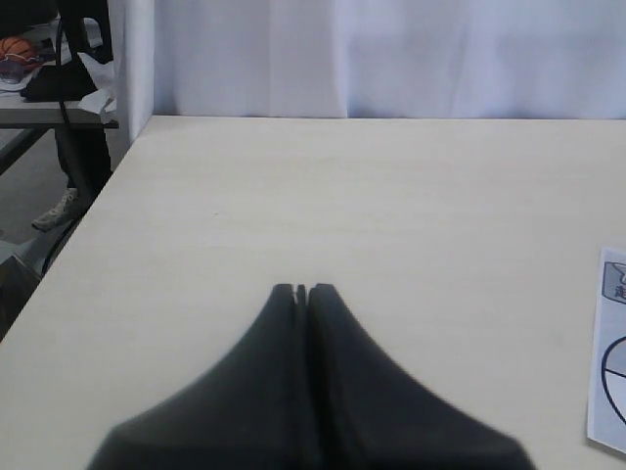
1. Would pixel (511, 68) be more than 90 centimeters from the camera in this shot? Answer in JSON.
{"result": false}
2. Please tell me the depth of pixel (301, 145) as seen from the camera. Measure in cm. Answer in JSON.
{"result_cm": 60.9}
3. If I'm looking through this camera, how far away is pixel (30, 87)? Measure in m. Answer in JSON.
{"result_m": 0.787}
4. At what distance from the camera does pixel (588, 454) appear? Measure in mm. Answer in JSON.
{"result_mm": 271}
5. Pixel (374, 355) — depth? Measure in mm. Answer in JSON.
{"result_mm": 85}
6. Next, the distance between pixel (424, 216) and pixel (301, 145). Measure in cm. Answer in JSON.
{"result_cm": 20.3}
